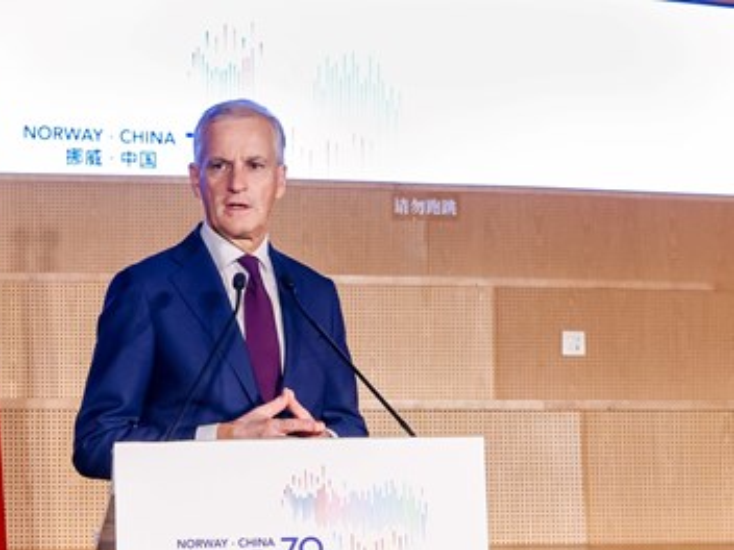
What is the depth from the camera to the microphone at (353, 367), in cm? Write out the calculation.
Edge pixels: (280, 277), (410, 437)
Actual size across the view ≈ 31.9 cm
Size in the image = sqrt((410 - 280)^2 + (437 - 277)^2) = 206 px
Focal length ≈ 1520 px
Distance = focal length * actual size / size in the image = 1520 * 31.9 / 206 = 235.4 cm
